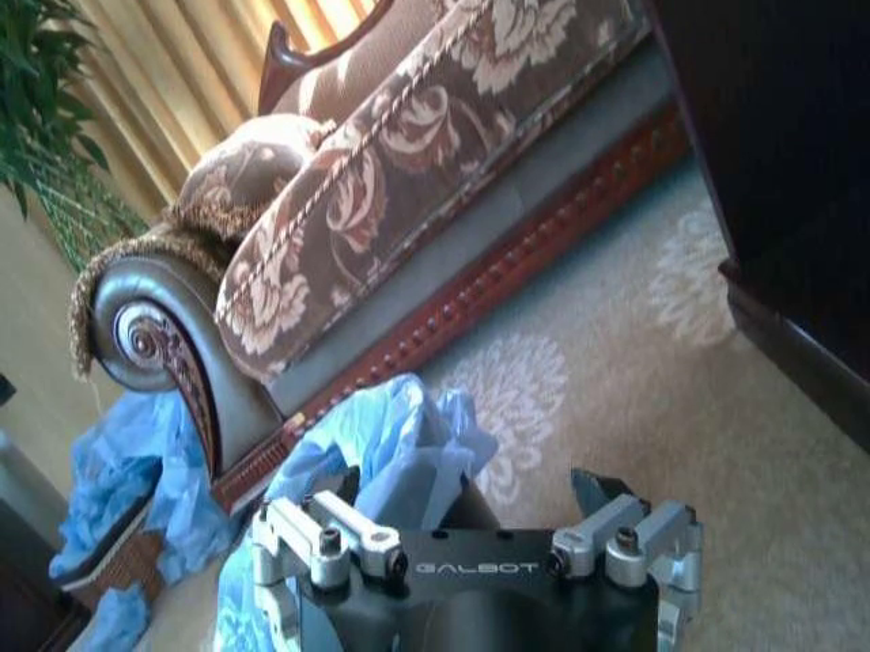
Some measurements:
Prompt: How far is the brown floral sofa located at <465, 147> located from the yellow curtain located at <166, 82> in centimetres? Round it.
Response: 229

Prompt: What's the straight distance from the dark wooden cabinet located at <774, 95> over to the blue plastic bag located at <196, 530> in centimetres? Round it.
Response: 142

